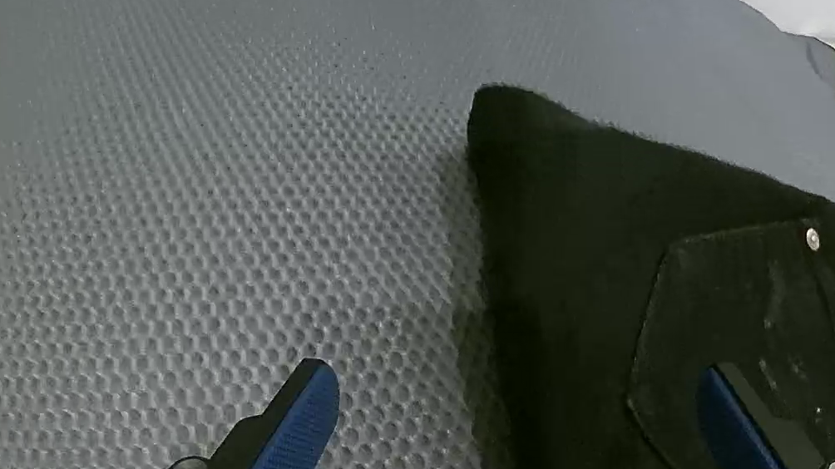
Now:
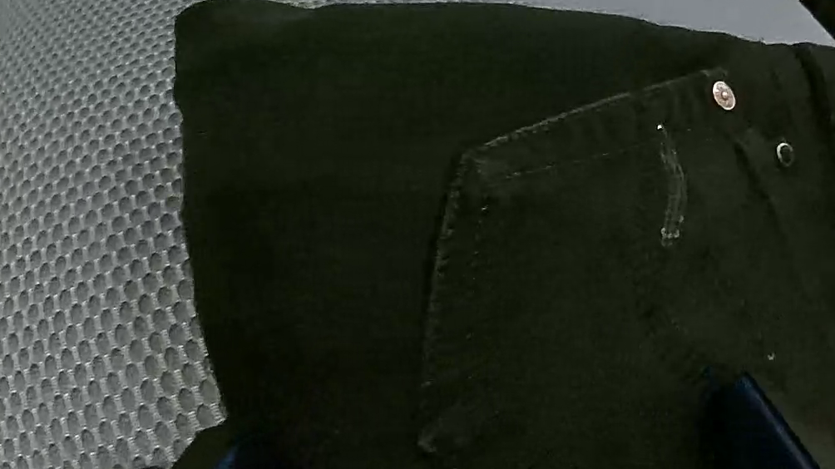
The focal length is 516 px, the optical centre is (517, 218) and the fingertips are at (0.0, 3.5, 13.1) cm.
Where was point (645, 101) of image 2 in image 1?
[768, 233]
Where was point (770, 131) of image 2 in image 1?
out of view
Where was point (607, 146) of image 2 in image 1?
[743, 258]
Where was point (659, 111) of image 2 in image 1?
[775, 241]
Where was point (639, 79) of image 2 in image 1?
[767, 217]
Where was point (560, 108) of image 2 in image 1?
[721, 227]
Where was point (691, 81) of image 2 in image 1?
[795, 225]
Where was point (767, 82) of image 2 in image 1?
out of view
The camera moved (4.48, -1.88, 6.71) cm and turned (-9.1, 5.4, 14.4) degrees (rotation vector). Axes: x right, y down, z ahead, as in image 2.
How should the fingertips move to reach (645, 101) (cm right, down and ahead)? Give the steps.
Match in image 1: (768, 233)
Lens distortion: too large to triangulate
Depth by eye ≈ 13.3 cm
Right of the camera ≈ 3.5 cm
Down from the camera ≈ -3.2 cm
From the fingertips = (right, down, depth) − fingertips = (3.5, -3.2, 13.3) − (0.0, 3.5, 13.1) = (3.5, -6.7, 0.2) cm
Would closing now pinch that exact spot? no
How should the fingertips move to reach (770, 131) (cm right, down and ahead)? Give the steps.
Match in image 1: out of view, so can't triangulate
Depth by eye ≈ 15.4 cm
Right of the camera ≈ 8.4 cm
Down from the camera ≈ -2.9 cm
From the fingertips = (right, down, depth) − fingertips = (8.4, -2.9, 15.4) − (0.0, 3.5, 13.1) = (8.4, -6.4, 2.3) cm
Would closing now pinch that exact spot? no
